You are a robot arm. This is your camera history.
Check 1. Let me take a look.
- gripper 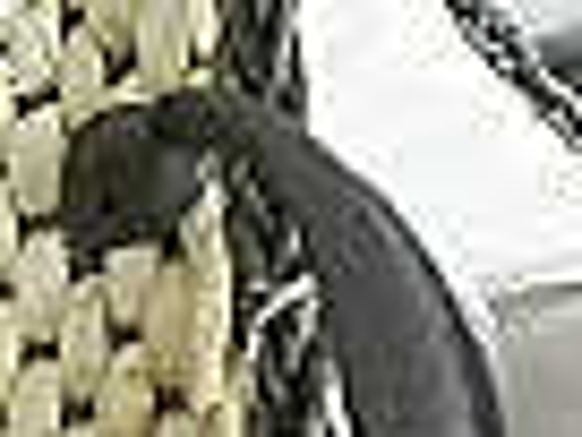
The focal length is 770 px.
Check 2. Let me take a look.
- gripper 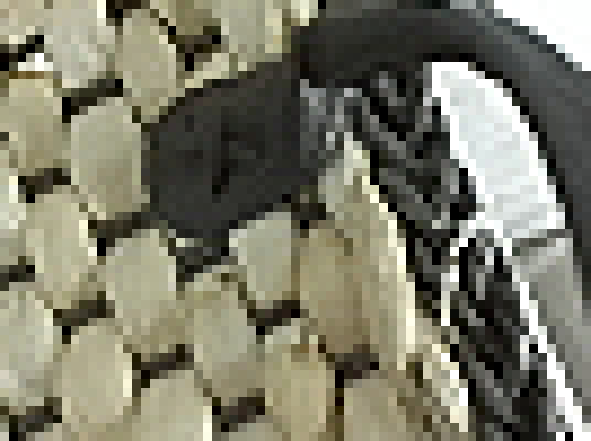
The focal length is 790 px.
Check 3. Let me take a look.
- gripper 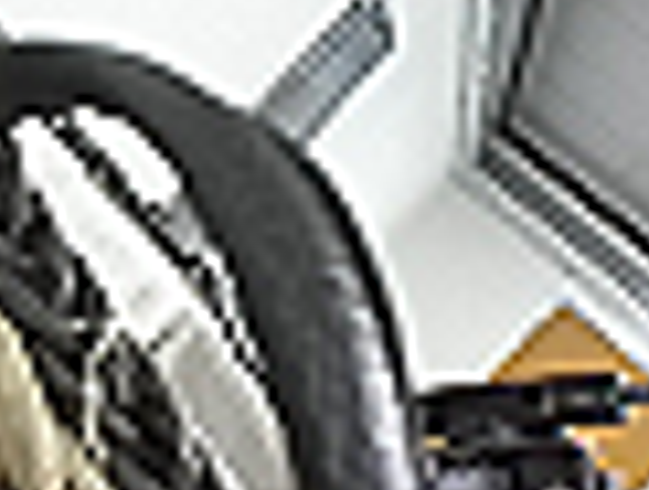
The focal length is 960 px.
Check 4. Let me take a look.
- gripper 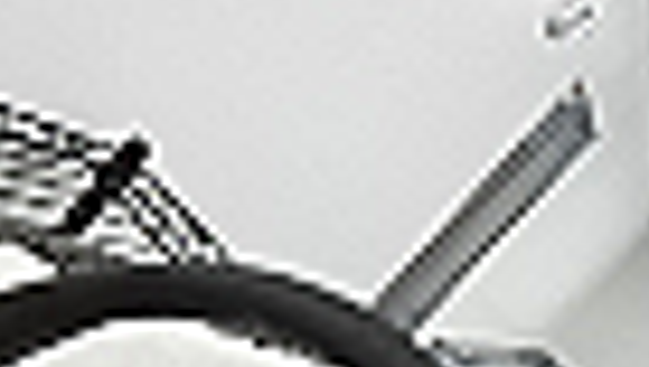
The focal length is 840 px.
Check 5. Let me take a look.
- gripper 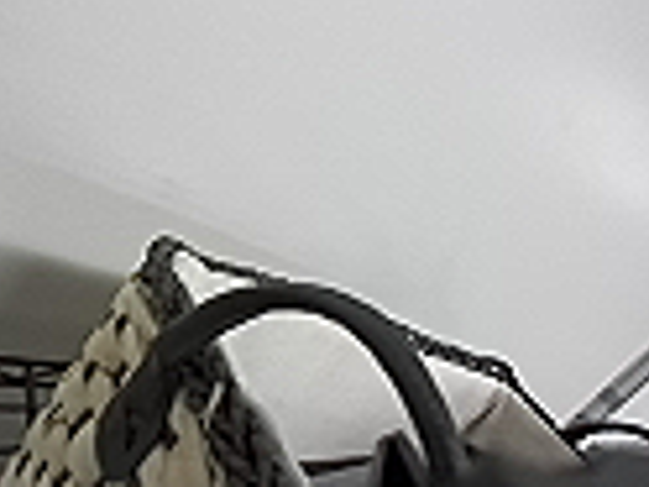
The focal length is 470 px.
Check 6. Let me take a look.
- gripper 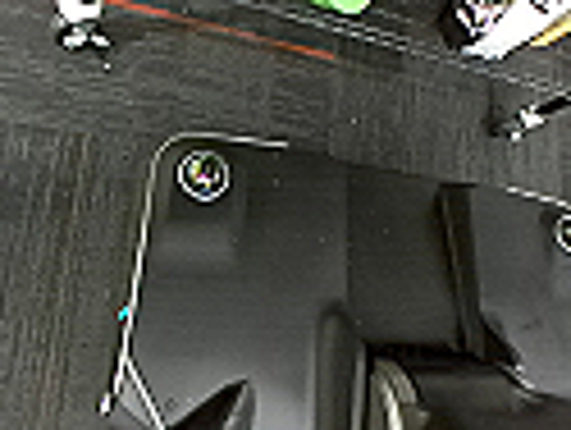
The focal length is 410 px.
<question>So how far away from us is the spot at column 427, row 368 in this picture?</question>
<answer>The camera is 39.8 cm from the spot at column 427, row 368.</answer>
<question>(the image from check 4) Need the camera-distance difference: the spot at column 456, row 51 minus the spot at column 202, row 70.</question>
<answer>Around 38.5 cm deeper.</answer>
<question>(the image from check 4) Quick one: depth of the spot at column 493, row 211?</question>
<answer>Approximately 194.4 cm.</answer>
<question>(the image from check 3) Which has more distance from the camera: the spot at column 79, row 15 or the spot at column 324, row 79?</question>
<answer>Probably the spot at column 324, row 79.</answer>
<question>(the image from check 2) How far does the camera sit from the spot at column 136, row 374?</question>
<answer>The spot at column 136, row 374 sits about 14.9 cm away.</answer>
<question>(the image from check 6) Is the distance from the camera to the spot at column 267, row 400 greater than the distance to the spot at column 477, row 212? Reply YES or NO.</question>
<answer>NO</answer>
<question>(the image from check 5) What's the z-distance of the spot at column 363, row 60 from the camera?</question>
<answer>I'd say 37.2 cm.</answer>
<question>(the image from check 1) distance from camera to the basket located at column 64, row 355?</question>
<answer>Somewhere near 15.7 cm.</answer>
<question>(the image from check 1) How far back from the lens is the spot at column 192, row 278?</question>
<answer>It's roughly 14.5 cm from the lens.</answer>
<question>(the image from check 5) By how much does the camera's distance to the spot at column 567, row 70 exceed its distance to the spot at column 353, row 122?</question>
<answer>About 9.1 cm further away.</answer>
